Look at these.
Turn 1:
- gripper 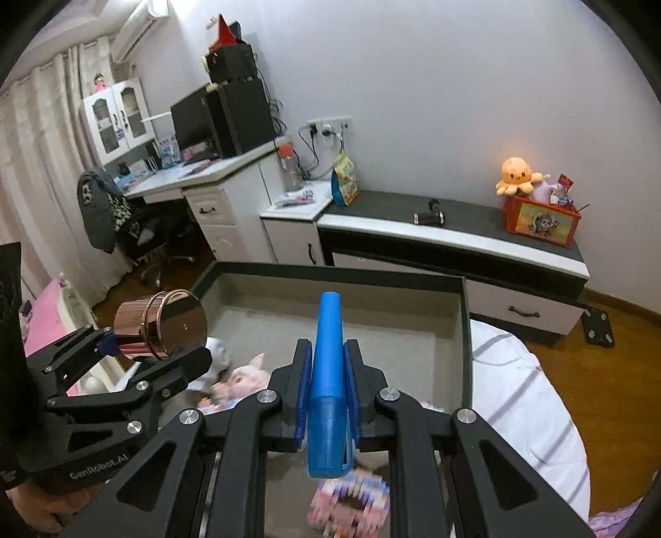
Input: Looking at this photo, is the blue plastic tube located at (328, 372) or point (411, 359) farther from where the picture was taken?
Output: point (411, 359)
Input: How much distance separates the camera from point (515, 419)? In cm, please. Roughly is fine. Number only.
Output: 14
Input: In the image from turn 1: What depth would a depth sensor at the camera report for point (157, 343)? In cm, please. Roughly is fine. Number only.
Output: 11
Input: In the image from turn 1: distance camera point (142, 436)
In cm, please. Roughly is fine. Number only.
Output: 6
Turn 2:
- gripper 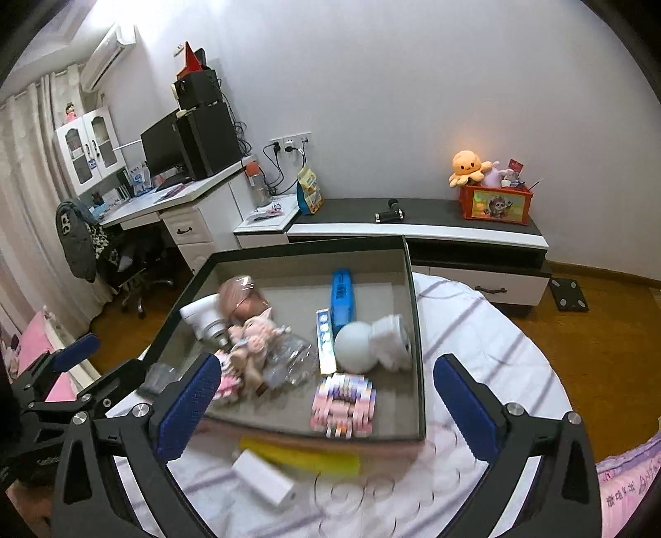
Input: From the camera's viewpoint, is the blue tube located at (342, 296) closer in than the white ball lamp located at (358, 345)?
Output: No
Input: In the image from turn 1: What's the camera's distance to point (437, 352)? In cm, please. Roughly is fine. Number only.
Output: 21
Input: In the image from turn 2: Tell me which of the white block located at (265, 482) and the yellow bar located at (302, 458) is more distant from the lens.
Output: yellow bar
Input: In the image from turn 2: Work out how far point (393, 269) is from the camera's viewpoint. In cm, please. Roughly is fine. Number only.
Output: 32
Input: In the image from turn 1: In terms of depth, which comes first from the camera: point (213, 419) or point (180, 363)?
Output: point (213, 419)
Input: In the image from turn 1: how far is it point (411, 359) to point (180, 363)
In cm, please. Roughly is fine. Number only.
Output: 19
